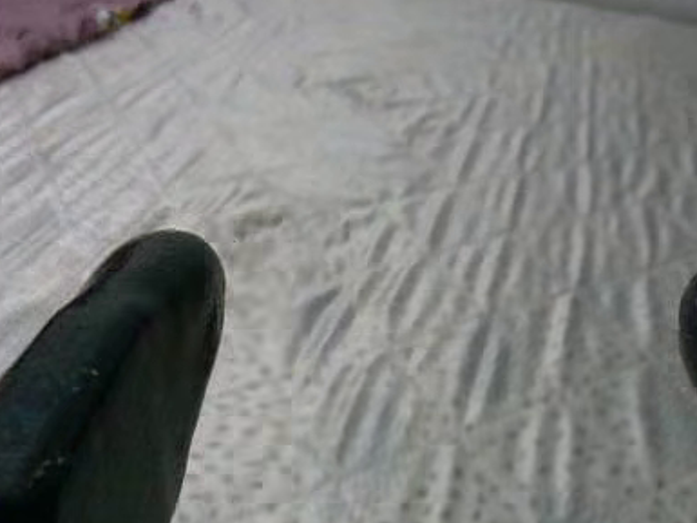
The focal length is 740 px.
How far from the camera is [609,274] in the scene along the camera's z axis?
700 mm

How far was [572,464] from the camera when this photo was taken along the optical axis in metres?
0.52

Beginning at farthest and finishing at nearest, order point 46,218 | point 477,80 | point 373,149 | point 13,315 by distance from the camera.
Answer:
point 477,80 > point 373,149 > point 46,218 > point 13,315

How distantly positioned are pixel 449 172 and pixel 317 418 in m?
0.39

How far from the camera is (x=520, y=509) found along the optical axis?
0.49 meters

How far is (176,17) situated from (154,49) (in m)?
0.14

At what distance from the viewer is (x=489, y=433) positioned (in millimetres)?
542

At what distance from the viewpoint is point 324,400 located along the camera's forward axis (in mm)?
563

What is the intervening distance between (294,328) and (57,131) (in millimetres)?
431

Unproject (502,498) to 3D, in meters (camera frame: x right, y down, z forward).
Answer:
(0.106, 0.163, 0.499)

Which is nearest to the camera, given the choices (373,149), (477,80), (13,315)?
(13,315)

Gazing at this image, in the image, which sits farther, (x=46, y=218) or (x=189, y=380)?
(x=46, y=218)

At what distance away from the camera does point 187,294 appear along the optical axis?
0.294 feet

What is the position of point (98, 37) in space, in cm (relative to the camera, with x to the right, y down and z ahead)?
(-36.0, -32.6, 108.6)

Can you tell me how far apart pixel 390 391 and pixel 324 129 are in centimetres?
42.6

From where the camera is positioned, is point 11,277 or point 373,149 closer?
point 11,277

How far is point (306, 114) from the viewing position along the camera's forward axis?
3.049 ft

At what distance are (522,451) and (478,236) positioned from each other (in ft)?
0.88

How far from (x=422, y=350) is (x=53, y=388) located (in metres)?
0.55

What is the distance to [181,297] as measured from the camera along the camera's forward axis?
0.09m

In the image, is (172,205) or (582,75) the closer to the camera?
(172,205)

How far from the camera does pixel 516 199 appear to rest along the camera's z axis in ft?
2.61

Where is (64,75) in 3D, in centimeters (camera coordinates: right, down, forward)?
(-36.9, -24.4, 98.3)
